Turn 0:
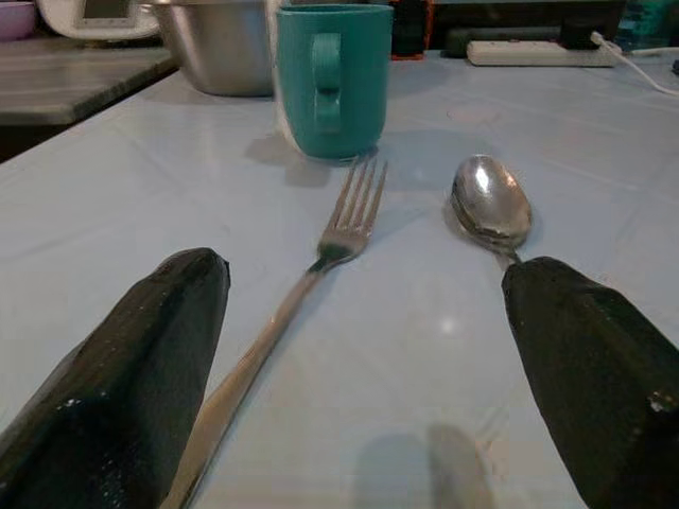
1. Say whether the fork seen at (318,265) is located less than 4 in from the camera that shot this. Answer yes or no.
No
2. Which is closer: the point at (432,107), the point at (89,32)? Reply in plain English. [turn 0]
The point at (432,107) is nearer.
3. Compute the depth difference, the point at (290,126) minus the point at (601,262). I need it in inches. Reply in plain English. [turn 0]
Around 3.6 in deeper.
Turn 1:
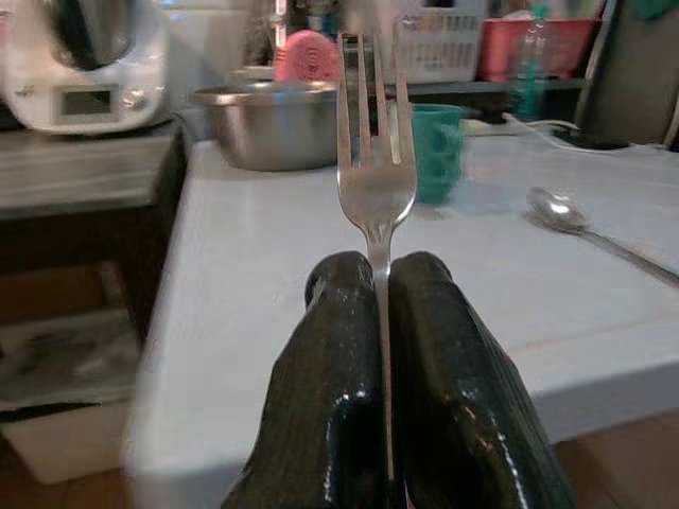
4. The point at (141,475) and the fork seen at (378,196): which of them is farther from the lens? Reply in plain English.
The point at (141,475) is further away.
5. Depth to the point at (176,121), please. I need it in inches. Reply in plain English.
I'd estimate 39.1 in.
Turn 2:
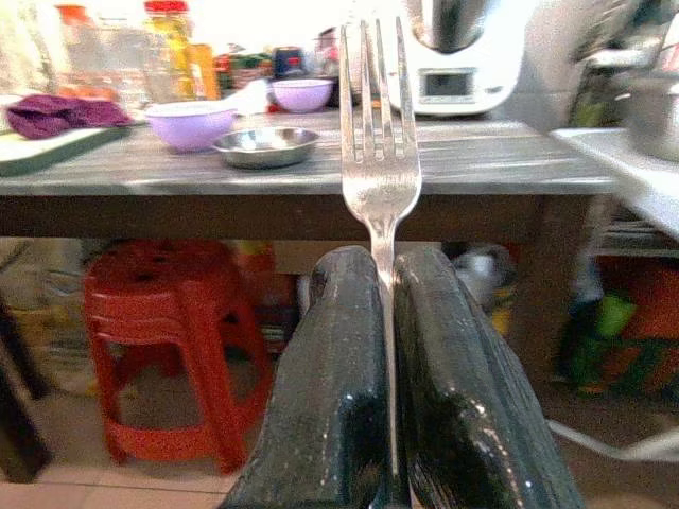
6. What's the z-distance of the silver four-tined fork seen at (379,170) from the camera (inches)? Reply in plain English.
4.9 in or so.
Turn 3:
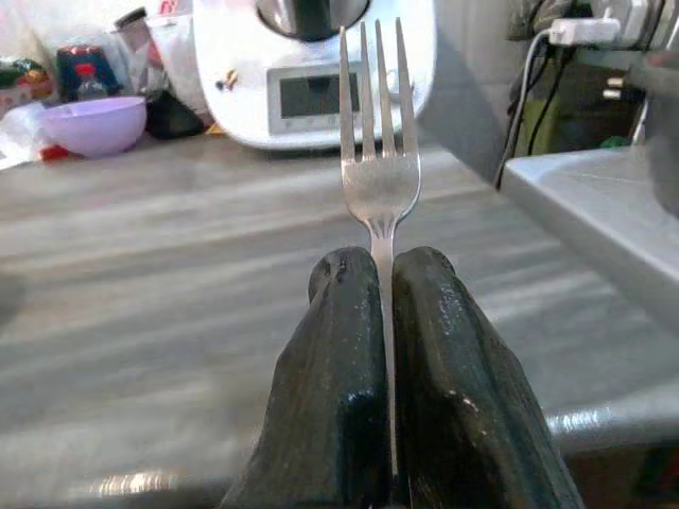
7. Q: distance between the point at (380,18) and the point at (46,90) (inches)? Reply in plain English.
It comes to 19.7 in.
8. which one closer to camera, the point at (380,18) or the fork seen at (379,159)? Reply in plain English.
Going with the fork seen at (379,159).
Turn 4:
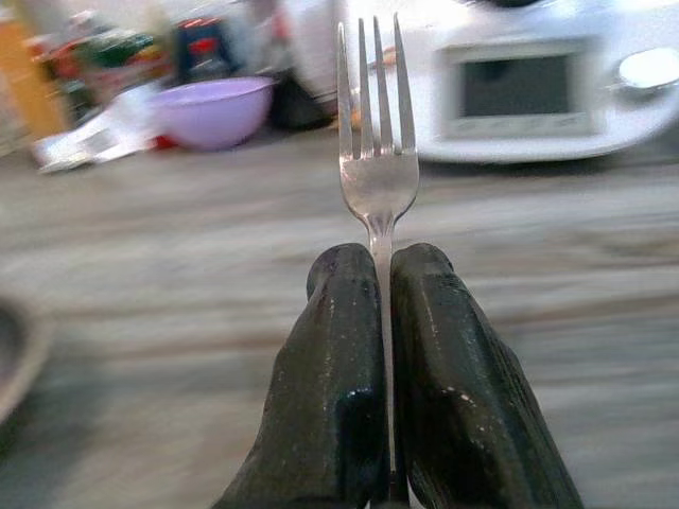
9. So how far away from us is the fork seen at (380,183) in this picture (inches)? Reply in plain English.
That's 4.9 in.
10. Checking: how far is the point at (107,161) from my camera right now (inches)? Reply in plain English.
Maybe 20.3 in.
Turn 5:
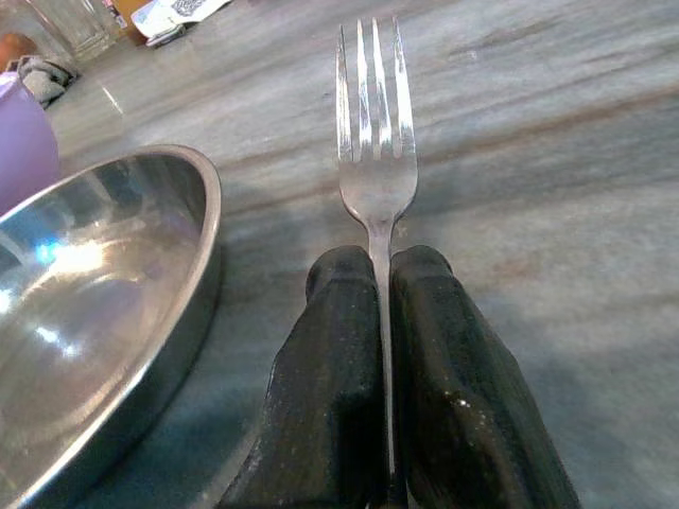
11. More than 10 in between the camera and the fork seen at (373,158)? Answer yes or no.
No
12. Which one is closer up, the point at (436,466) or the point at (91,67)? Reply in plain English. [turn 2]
The point at (436,466) is closest.
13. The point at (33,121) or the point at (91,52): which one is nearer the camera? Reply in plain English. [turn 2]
That's the point at (33,121).
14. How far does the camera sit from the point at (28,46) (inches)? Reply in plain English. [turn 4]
The camera is 19.3 in from the point at (28,46).
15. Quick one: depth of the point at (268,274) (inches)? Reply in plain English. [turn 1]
13.0 in or so.
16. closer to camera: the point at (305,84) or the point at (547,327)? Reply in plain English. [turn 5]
The point at (547,327) sits closer.
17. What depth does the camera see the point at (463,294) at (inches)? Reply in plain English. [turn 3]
3.0 in from the camera.
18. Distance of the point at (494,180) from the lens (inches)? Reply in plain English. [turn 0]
Roughly 8.6 in from the viewpoint.
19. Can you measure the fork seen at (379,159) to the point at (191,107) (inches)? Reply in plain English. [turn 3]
roughly 24.5 in
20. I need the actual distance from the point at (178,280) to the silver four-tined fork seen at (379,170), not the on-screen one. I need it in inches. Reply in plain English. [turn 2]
~31.4 in
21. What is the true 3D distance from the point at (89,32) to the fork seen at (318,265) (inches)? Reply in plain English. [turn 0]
~32.7 in
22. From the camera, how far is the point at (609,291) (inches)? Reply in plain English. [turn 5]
Somewhere near 3.6 in.
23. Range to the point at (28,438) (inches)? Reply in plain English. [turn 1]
Around 35.4 in.
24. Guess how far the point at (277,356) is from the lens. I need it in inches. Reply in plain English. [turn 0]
It's about 6.1 in away.
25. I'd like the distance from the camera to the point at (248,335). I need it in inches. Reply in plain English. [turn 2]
Maybe 42.5 in.
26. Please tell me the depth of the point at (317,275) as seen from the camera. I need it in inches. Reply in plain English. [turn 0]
The point at (317,275) sits about 7.6 in away.
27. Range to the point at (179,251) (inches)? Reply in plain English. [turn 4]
Roughly 11.3 in from the viewpoint.
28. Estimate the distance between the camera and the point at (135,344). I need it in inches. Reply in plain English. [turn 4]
8.1 in.
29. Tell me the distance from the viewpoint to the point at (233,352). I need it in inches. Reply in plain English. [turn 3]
Maybe 8.5 in.
